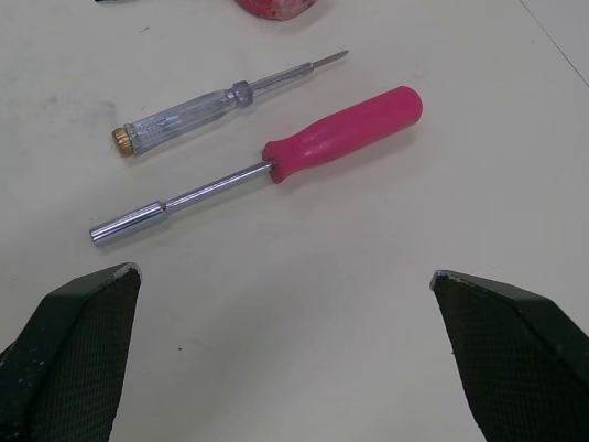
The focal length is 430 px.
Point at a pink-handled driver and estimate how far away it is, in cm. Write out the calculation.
Pixel: (384, 115)
Edges: (94, 242), (420, 99)
Span in the image = sqrt((420 - 94)^2 + (242 - 99)^2) = 356 px
True span: about 17.4 cm
Distance = focal length * true span / span in the image = 430 * 17.4 / 356 = 21.0 cm
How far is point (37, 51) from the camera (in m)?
0.20
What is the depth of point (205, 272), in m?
0.20
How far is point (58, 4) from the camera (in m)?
0.21
